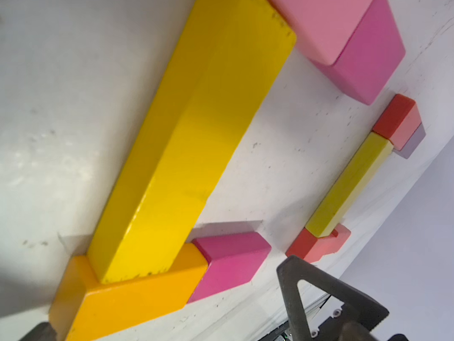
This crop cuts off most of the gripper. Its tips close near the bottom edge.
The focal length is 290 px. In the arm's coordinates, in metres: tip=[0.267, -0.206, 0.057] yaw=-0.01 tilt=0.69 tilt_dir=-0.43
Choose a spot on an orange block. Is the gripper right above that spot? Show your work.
Orange block: pixel (136, 300)
Spot straight below the gripper: (160, 277)
Gap right in the picture ~ -0.011 m
Gap up in the picture ~ -0.004 m
Picture right, in the arm's axes = (cos(yaw), sin(yaw)) = (cos(-0.01), sin(-0.01)) = (1.000, -0.010)
Picture up, in the arm's axes = (-sin(yaw), cos(yaw)) = (0.010, 1.000)
Move = gap right * picture right + gap up * picture up = -0.011 * (1.000, -0.010) + (-0.004) * (0.010, 1.000) = (-0.011, -0.004) m
Goal = tip + move = (0.267, -0.206) + (-0.011, -0.004) = (0.256, -0.210) m
Length of the move = sqrt((-0.011)**2 + (-0.004)**2) = 0.012 m
Lined up (within 0.02 m)? 0.012 < 0.02, so yes
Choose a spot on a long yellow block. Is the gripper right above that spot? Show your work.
Long yellow block: pixel (188, 124)
Spot straight below the gripper: (160, 277)
Gap right in the picture ~ 0.015 m
Gap up in the picture ~ 0.060 m
Picture right, in the arm's axes = (cos(yaw), sin(yaw)) = (cos(-0.01), sin(-0.01)) = (1.000, -0.010)
Picture up, in the arm's axes = (-sin(yaw), cos(yaw)) = (0.010, 1.000)
Move = gap right * picture right + gap up * picture up = 0.015 * (1.000, -0.010) + 0.060 * (0.010, 1.000) = (0.016, 0.060) m
Goal = tip + move = (0.267, -0.206) + (0.016, 0.060) = (0.283, -0.146) m
Length of the move = sqrt(0.016**2 + 0.060**2) = 0.062 m
Lined up (within 0.02 m)? 0.062 >= 0.02, so no
